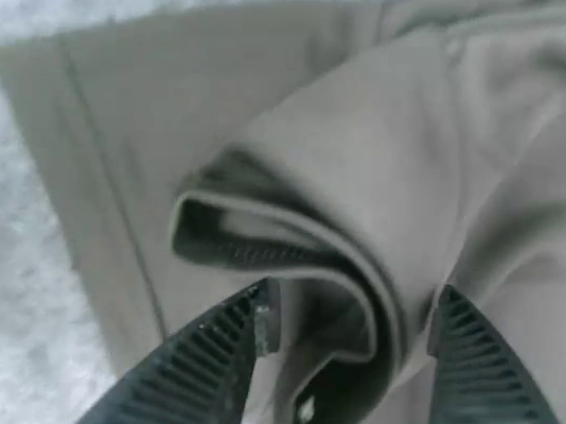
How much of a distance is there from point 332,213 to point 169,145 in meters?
0.050

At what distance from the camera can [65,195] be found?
0.143m

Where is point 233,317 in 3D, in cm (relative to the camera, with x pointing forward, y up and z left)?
(11.4, -2.5, 1.2)

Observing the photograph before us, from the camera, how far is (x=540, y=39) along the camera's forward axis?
0.122 meters

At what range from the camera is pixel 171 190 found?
0.466 ft

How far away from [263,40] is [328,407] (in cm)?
10.7

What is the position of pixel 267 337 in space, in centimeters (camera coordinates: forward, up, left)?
(12.2, -3.2, 0.4)

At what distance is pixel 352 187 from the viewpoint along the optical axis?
0.128 metres

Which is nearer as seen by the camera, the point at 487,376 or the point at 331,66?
the point at 487,376

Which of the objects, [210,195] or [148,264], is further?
[148,264]

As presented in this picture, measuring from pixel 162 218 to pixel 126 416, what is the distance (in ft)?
0.234

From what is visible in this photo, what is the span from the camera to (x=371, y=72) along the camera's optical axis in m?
0.127

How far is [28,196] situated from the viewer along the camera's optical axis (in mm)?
143

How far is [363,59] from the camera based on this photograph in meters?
0.126

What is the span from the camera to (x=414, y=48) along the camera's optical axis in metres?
0.125

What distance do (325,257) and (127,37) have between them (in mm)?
78

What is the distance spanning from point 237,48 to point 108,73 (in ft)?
0.115

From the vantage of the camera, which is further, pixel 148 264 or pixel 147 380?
pixel 148 264

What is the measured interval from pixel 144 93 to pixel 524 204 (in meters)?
0.115

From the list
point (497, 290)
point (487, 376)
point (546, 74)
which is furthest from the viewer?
point (497, 290)

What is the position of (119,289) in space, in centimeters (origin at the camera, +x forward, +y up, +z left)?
(15.5, -2.5, 5.2)

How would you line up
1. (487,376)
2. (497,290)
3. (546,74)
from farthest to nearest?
(497,290) > (546,74) > (487,376)

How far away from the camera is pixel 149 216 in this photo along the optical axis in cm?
14.6
